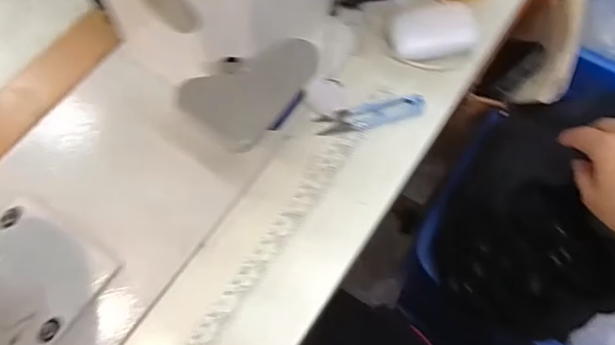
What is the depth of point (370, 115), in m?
0.439
